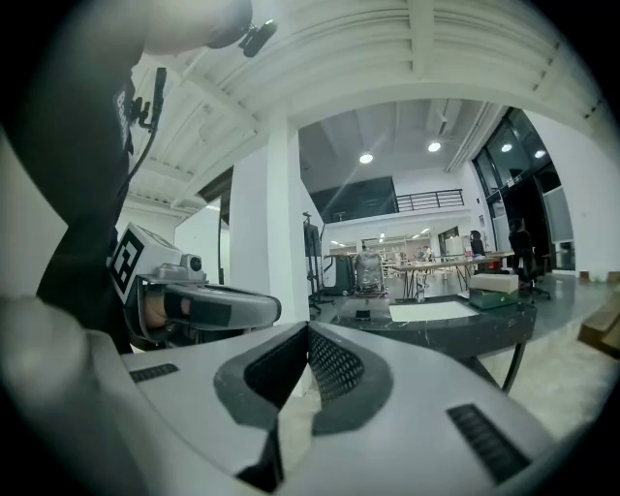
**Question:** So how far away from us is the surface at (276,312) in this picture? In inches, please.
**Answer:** 5.1 inches

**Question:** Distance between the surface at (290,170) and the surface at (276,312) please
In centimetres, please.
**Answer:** 132.7 centimetres

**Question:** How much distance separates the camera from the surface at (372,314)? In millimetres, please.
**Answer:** 696 millimetres

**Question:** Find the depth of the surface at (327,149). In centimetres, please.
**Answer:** 430.2 centimetres

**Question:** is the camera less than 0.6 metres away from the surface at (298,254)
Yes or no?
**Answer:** No

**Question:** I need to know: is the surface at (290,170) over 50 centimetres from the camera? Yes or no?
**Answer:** Yes

